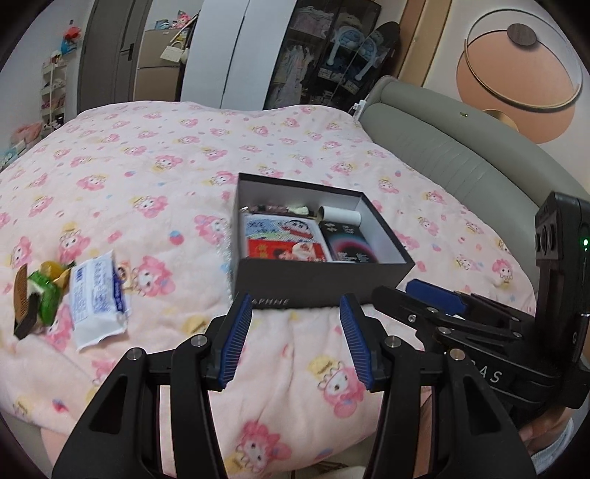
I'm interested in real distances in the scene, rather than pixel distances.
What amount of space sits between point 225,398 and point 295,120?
1.200 metres

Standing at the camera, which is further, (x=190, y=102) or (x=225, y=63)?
(x=225, y=63)

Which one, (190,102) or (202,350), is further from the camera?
(190,102)

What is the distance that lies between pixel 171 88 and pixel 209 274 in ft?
6.762

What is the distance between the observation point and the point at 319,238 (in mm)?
454

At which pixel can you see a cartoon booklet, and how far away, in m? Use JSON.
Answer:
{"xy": [280, 230], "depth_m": 0.438}

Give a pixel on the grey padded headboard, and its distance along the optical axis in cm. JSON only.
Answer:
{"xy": [460, 162], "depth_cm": 73.4}

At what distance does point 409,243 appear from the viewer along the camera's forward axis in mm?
530

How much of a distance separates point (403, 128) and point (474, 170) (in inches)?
20.35

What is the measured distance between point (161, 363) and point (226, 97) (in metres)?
2.146

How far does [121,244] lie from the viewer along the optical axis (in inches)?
12.82

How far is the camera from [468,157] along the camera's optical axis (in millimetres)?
712

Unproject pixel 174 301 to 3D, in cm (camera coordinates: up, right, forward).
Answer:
(-9.0, -17.6, 29.5)

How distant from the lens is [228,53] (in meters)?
1.375

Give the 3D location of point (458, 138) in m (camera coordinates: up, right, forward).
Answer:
(0.480, 0.774, 0.776)

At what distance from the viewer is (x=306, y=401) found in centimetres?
23.9

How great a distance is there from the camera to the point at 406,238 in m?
0.543

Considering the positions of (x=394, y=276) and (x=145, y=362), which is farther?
(x=394, y=276)

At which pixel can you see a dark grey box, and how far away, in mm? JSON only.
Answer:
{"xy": [316, 283], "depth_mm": 325}

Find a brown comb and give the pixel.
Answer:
(22, 299)

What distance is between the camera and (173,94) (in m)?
1.532

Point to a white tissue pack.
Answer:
(98,294)
